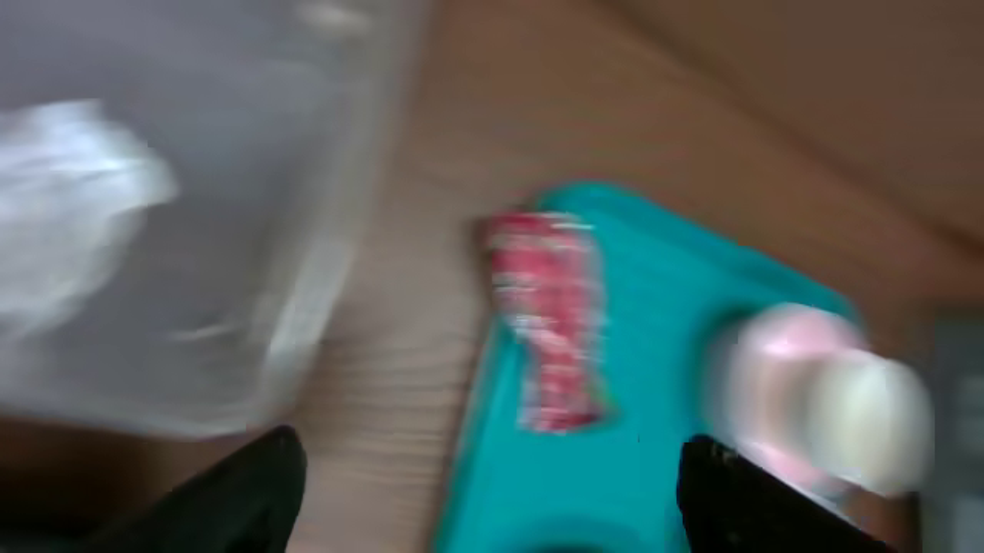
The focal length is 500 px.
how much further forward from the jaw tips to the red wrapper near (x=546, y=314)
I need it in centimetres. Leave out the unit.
18.2
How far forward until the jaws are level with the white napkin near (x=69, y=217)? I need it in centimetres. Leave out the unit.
14.3
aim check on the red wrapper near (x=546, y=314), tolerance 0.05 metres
no
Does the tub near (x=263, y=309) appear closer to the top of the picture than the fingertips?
yes
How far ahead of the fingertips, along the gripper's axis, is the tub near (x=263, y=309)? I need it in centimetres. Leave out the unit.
15.2
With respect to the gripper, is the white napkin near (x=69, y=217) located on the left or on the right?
left
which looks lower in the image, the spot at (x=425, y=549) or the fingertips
the spot at (x=425, y=549)
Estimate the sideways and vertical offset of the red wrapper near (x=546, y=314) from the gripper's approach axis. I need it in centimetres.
right by 3.1 and down by 7.5
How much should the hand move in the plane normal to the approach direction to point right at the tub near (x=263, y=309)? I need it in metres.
left by 0.118 and down by 0.055
